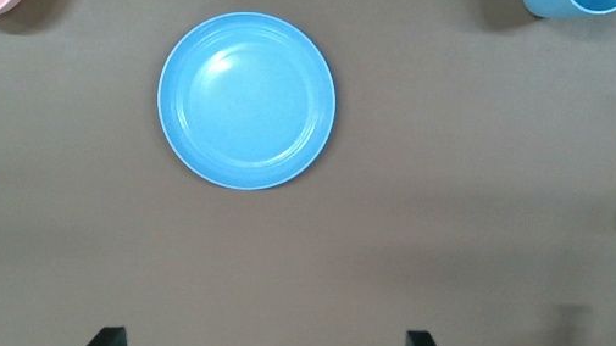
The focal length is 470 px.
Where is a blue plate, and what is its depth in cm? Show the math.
Pixel: (245, 88)
Endpoints: (183, 38), (309, 163)
Span in the image = √((309 - 183)² + (163 - 38)²) = 177 px
Physical span ≈ 19.8 cm
Distance = focal length × physical span / span in the image = 470 × 19.8 / 177 = 52.6 cm
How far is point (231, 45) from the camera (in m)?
0.533
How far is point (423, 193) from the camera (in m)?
0.576
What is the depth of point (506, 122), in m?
0.563
